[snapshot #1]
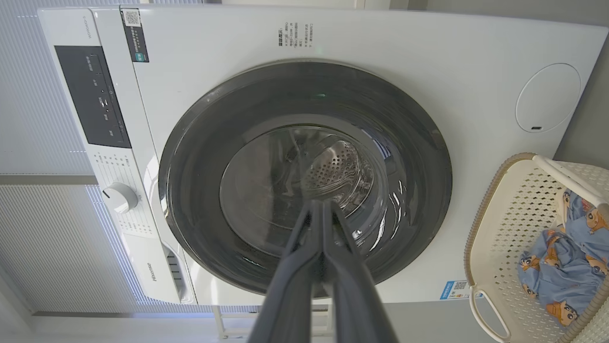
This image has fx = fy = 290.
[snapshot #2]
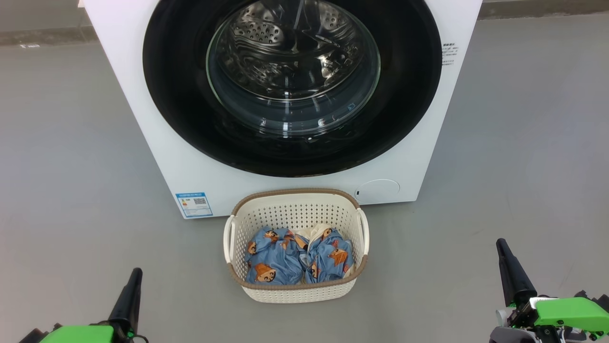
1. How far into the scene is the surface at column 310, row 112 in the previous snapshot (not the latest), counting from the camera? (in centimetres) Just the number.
39.7
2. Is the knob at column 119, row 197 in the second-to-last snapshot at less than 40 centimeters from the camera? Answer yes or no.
no
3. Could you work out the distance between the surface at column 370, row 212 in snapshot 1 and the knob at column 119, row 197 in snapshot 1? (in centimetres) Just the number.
43.7
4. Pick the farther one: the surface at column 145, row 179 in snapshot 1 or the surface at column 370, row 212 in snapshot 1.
surface at column 370, row 212 in snapshot 1
